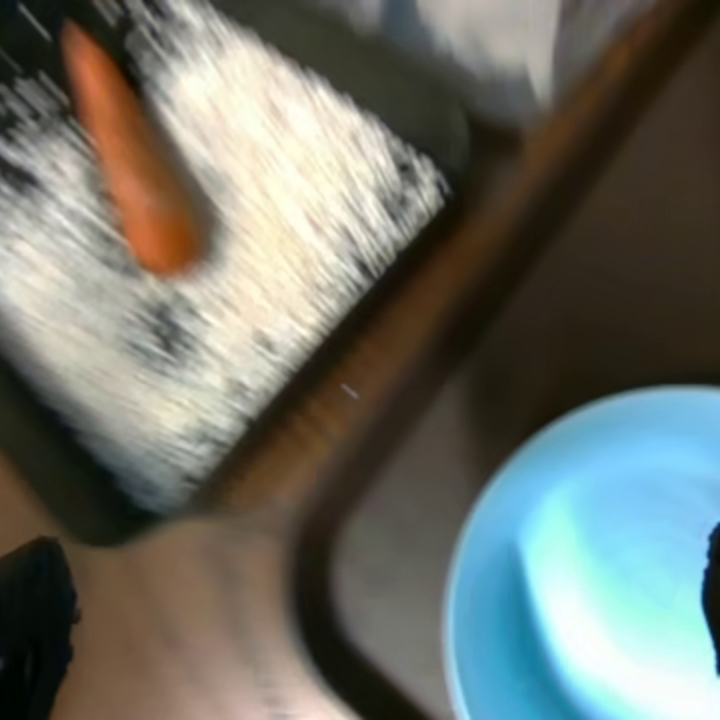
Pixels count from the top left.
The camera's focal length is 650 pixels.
Input: If the two objects switched spots, which would shift right in the camera's view, the light blue cup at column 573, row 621 or the carrot?
Options: the light blue cup | the carrot
Output: the carrot
Input: Tallying items from right to left across the image, does the light blue cup get tallied before the carrot?
Options: yes | no
Output: yes
Input: A horizontal line sweeps up the photo from the bottom edge. Which of the carrot or the light blue cup does it touch first?
Options: the light blue cup | the carrot
Output: the light blue cup
